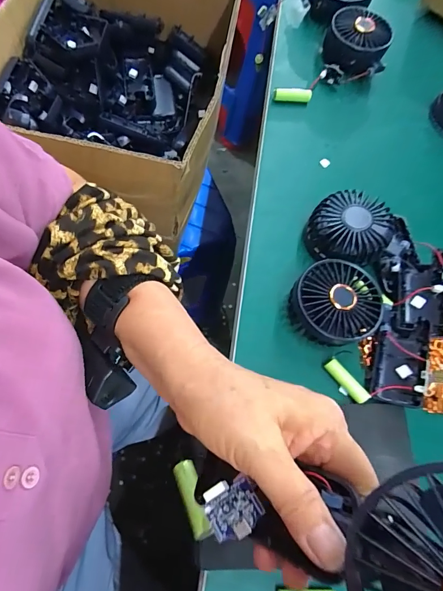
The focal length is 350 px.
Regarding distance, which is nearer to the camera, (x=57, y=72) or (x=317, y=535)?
(x=317, y=535)

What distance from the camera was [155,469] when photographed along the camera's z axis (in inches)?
37.32

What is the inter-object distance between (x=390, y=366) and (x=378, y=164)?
29.7 centimetres

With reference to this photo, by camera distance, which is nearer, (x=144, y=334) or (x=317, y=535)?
(x=317, y=535)

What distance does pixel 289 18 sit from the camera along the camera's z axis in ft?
1.93

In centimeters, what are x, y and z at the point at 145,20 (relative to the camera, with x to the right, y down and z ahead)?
(-12.4, -41.0, 53.5)

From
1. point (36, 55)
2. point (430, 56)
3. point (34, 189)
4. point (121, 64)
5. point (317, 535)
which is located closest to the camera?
point (317, 535)

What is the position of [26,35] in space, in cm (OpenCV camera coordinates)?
(-26.1, -33.7, 43.7)

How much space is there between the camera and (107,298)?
9.16 inches

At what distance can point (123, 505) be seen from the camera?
0.90 meters

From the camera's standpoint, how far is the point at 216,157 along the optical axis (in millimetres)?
1396

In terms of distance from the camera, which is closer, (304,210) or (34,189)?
(34,189)

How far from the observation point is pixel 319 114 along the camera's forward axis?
52.2 centimetres

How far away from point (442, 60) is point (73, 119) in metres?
0.55

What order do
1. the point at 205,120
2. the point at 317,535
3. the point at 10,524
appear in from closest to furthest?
the point at 317,535 → the point at 10,524 → the point at 205,120

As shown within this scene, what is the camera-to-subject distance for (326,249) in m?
0.42

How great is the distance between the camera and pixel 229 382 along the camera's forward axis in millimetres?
182

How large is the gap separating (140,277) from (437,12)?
2.320 ft

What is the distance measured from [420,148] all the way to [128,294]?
0.51 m

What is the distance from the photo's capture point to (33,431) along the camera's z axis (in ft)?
0.64

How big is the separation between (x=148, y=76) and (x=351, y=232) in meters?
0.39

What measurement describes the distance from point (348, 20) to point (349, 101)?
111mm

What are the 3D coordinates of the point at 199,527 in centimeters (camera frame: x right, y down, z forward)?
(-1.8, 15.7, 22.8)
